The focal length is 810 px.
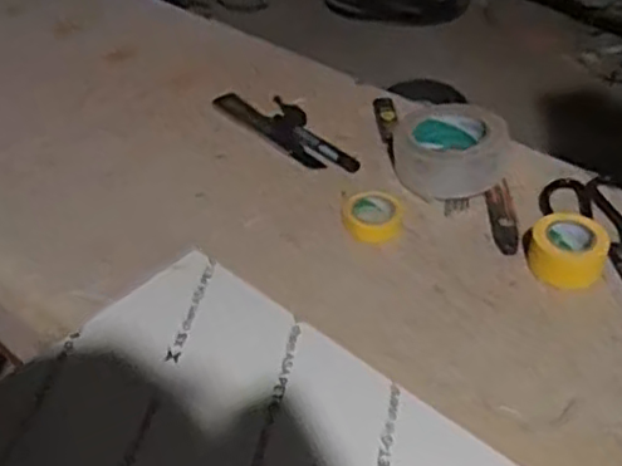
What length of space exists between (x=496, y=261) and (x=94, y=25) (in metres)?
0.614

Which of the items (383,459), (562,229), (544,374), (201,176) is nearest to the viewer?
(383,459)

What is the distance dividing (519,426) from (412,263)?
7.69 inches

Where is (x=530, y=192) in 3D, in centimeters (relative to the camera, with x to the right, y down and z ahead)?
(22.6, -4.1, 83.3)

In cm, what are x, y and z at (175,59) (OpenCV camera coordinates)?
(-16.8, -21.5, 99.6)

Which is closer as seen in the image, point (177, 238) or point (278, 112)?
point (177, 238)

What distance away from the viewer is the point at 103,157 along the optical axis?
2.938ft

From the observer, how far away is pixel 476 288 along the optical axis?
2.376 feet

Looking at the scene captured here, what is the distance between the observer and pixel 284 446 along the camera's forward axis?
1.921ft

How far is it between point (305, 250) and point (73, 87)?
0.382m

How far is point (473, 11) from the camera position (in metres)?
2.811

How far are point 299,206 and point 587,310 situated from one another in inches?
11.78

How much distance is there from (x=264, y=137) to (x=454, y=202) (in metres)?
0.234

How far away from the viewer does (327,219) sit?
812mm

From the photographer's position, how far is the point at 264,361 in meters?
0.633

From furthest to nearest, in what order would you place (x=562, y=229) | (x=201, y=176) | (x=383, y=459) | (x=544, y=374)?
(x=201, y=176), (x=562, y=229), (x=544, y=374), (x=383, y=459)

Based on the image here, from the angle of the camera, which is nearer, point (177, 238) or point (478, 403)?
point (478, 403)

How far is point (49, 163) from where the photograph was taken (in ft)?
2.848

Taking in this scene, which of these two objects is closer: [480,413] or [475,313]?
[480,413]

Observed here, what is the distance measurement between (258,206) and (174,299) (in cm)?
19.2

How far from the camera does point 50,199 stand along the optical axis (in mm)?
839

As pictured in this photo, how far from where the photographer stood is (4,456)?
55.9cm

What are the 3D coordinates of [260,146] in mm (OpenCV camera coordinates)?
(-57, -98, 908)
